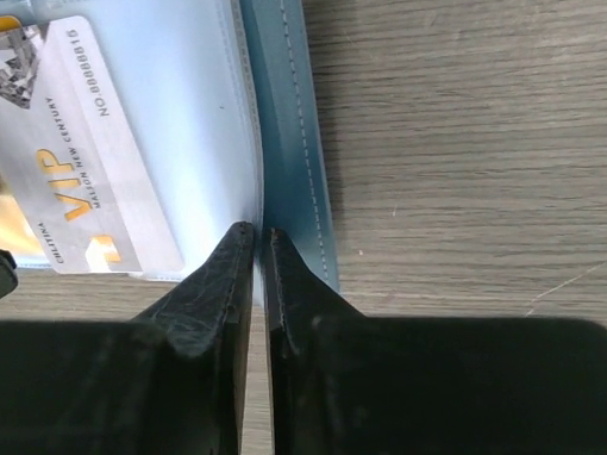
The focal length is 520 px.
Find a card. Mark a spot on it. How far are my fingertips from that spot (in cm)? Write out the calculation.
Where the fingertips would meet: pixel (256, 240), depth ≈ 14.9 cm
Card: pixel (31, 79), depth ≈ 14.8 cm
Forward = object depth - fingertip depth = 14.8 - 14.9 = -0.1 cm
Right of the fingertips ≈ -6.5 cm
Down from the fingertips ≈ -4.7 cm
Distance = √(forward² + right² + down²) = √((-0.1)² + (-6.5)² + (-4.7)²) = 8.0 cm
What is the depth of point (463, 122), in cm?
14.2
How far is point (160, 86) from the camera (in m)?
0.14
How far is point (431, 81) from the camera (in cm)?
13.8
